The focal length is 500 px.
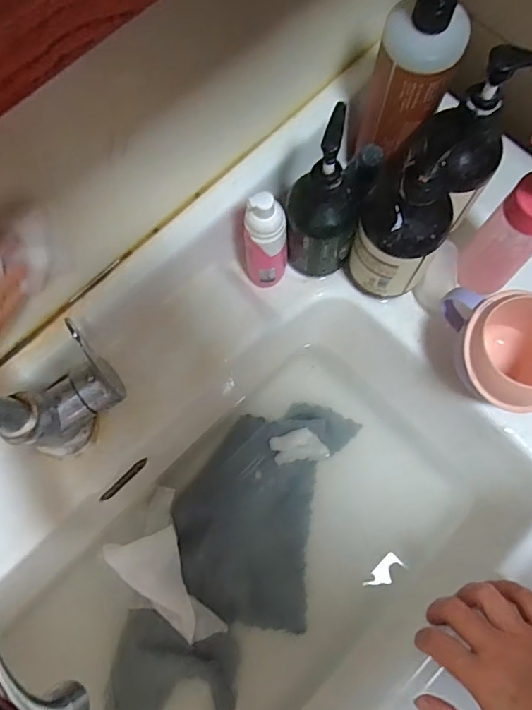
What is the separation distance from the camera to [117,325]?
43.5 centimetres

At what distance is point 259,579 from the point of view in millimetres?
530

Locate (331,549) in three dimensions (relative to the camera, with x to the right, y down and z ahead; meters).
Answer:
(0.074, 0.220, 0.563)

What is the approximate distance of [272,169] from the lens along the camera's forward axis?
46.5 cm

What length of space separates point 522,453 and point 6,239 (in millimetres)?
463

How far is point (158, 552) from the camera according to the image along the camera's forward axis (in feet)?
1.700

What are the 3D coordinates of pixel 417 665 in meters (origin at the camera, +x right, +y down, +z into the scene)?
(0.138, 0.283, 0.452)

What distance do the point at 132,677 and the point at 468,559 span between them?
36.4 centimetres

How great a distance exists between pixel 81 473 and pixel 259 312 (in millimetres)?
221

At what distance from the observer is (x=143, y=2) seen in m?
0.138

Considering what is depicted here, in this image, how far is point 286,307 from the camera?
1.632 ft

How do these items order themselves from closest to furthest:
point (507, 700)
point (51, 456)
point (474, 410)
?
point (507, 700) < point (51, 456) < point (474, 410)

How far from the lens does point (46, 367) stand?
0.423 m

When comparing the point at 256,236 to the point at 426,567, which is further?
the point at 426,567

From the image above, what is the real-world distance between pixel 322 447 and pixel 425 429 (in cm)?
11.4

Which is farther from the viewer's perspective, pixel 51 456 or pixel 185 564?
pixel 185 564

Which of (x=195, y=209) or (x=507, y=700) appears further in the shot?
(x=195, y=209)

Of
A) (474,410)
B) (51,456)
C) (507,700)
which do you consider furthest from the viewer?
(474,410)

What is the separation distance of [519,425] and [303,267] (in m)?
0.259

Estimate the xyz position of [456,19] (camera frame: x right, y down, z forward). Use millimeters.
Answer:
(137, -241, 357)

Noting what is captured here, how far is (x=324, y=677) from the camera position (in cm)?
51.5

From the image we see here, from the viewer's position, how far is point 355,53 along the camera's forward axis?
1.528 feet

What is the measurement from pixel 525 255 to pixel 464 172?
0.098 m
